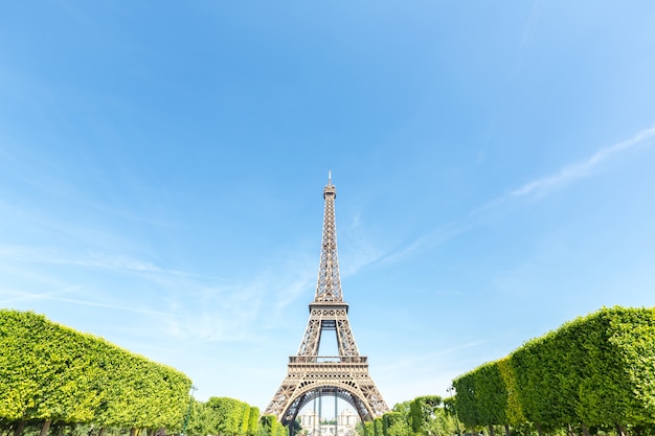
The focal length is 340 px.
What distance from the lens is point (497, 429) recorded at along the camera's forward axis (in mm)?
28750

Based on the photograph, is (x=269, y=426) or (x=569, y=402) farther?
(x=269, y=426)

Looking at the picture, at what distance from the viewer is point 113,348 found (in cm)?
1602

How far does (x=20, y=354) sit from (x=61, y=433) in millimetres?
17696

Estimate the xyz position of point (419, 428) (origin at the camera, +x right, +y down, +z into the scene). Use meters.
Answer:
(8.38, 19.26, 30.75)

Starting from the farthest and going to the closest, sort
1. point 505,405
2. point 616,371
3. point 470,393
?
1. point 470,393
2. point 505,405
3. point 616,371

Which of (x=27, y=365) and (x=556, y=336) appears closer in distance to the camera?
(x=27, y=365)

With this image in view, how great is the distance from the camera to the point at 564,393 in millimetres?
13422

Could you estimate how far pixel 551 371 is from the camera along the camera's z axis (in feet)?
47.4

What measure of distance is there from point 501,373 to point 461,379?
18.6ft

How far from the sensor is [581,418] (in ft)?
42.0

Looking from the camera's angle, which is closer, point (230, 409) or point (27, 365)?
point (27, 365)

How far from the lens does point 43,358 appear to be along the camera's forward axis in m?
12.7

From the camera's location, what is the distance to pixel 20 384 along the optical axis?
465 inches

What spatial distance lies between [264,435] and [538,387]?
28280 millimetres

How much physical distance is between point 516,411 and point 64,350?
2106 cm

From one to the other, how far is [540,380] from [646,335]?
538 cm

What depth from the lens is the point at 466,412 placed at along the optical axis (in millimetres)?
22688

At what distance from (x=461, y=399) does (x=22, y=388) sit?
24017 mm

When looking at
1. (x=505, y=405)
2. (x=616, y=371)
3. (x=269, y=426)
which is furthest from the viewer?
(x=269, y=426)

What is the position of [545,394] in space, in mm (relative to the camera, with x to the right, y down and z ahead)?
(9485, 7688, 14602)

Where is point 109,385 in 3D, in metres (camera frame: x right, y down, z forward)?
(-10.08, 7.74, 15.52)

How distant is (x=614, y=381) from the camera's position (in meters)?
11.4
